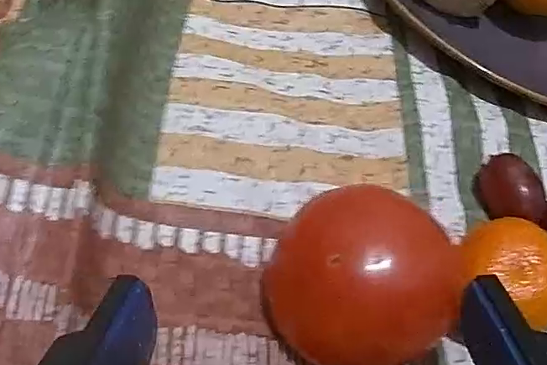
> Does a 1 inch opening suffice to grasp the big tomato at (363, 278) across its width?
no
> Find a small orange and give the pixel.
(515, 270)
